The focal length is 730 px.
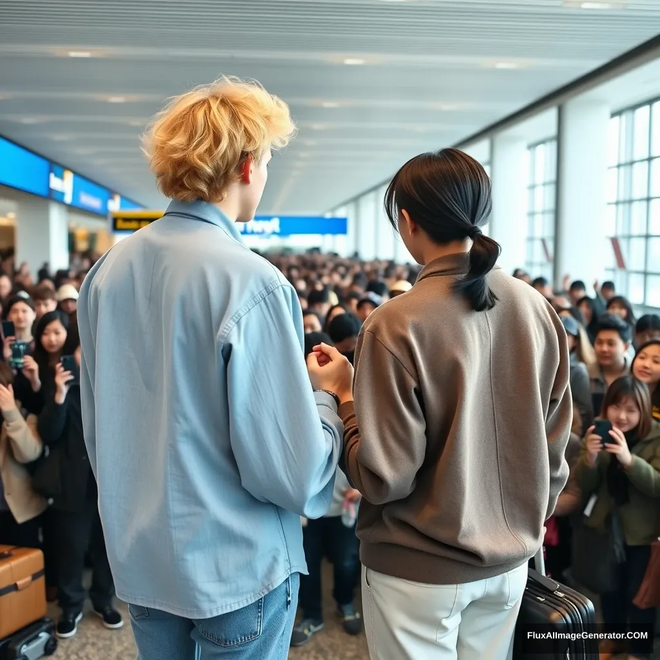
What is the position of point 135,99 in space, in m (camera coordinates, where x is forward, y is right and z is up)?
(12.42, -3.32, 3.93)

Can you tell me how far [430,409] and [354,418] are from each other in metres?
0.20

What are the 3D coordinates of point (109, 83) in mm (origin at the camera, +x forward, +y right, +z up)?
(11148, -3370, 3774)

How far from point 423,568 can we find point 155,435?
0.72m

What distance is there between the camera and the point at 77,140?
17.6m

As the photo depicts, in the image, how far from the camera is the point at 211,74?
10461 millimetres

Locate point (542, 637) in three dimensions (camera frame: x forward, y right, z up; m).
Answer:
(2.09, 0.61, -0.88)

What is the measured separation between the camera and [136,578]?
1.61 meters

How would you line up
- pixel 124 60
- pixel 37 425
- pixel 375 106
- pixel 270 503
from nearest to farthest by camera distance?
pixel 270 503 → pixel 37 425 → pixel 124 60 → pixel 375 106

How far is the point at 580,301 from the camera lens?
9070 mm

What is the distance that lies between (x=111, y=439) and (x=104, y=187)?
102 ft

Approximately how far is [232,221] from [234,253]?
18 cm

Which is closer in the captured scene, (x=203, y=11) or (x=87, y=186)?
(x=203, y=11)

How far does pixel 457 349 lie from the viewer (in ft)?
5.60

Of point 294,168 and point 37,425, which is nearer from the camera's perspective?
point 37,425

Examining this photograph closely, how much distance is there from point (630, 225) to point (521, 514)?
50.5 ft

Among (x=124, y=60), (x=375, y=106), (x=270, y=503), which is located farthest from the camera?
(x=375, y=106)

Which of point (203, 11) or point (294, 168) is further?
point (294, 168)

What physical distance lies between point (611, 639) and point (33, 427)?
337 cm

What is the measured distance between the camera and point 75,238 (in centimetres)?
4212

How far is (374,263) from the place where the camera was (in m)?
26.2

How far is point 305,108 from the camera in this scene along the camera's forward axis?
13.5m

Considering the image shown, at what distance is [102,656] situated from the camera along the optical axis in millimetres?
3889
